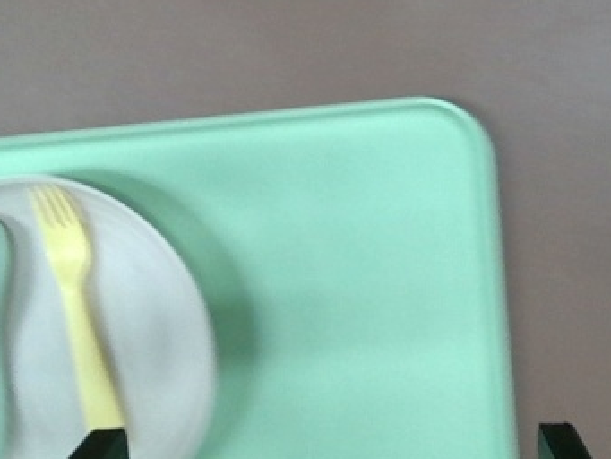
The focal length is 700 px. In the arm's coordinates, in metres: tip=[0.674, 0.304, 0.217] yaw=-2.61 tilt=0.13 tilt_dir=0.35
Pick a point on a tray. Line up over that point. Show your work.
Tray: at (359, 325)
Where the gripper would land: (408, 257)
Offset right in the picture ≈ -0.027 m
Offset up in the picture ≈ -0.038 m
Picture right, in the arm's axes = (cos(yaw), sin(yaw)) = (cos(-2.61), sin(-2.61)) = (-0.862, -0.507)
Picture up, in the arm's axes = (-sin(yaw), cos(yaw)) = (0.507, -0.862)
Move = offset right × picture right + offset up × picture up = -0.027 × (-0.862, -0.507) + (-0.038) × (0.507, -0.862) = (0.004, 0.046) m
Target = tip + move = (0.674, 0.304) + (0.004, 0.046) = (0.678, 0.350) m
Distance to move = √(0.004² + 0.046²) = 0.046 m
Lined up to begin with (within 0.02 m)? 0.046 ≥ 0.02, so no
